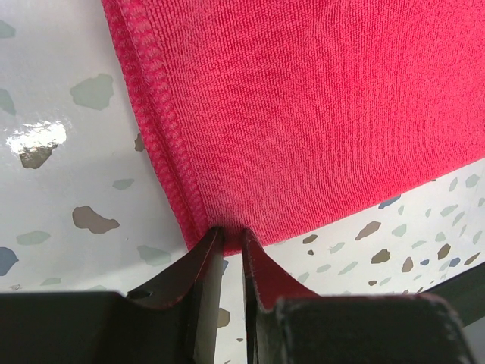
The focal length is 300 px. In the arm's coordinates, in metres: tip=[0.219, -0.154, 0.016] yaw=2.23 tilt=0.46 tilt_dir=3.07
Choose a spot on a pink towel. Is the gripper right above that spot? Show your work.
Pink towel: pixel (289, 114)
Going straight down, the gripper lands at: (230, 232)
Gap right in the picture ≈ 0.028 m
Gap up in the picture ≈ 0.058 m
Picture right, in the arm's axes = (cos(yaw), sin(yaw)) = (cos(2.23), sin(2.23)) = (-0.612, 0.790)
Picture up, in the arm's axes = (-sin(yaw), cos(yaw)) = (-0.790, -0.612)
Move = gap right × picture right + gap up × picture up = 0.028 × (-0.612, 0.790) + 0.058 × (-0.790, -0.612) = (-0.063, -0.013) m
Target = tip + move = (0.219, -0.154) + (-0.063, -0.013) = (0.156, -0.167) m
Distance to move = √((-0.063)² + (-0.013)²) = 0.064 m
Lined up (within 0.02 m)? 0.064 ≥ 0.02, so no
